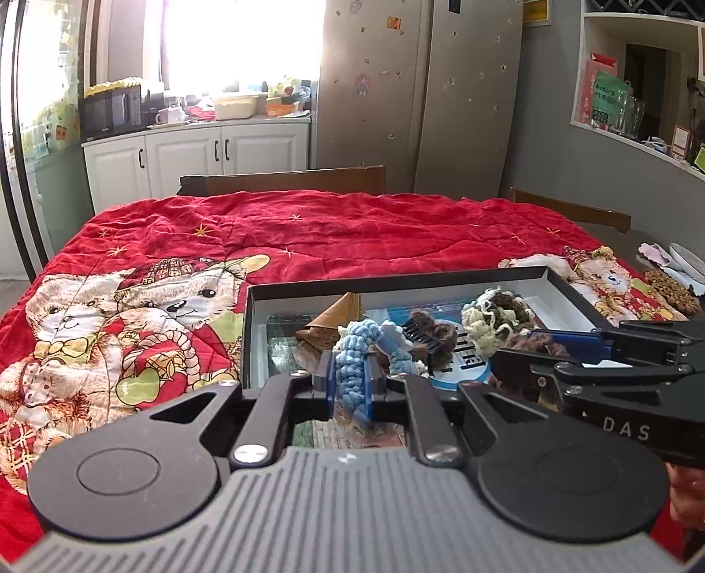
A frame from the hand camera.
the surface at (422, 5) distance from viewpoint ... 96 centimeters.
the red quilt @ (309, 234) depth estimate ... 42 centimeters.
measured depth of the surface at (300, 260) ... 37 centimeters.
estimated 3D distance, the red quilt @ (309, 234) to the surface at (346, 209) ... 10 centimeters.
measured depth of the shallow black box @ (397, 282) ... 29 centimeters.
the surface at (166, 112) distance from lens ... 144 centimeters.
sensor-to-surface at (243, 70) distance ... 166 centimeters.
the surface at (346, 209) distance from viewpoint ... 49 centimeters.
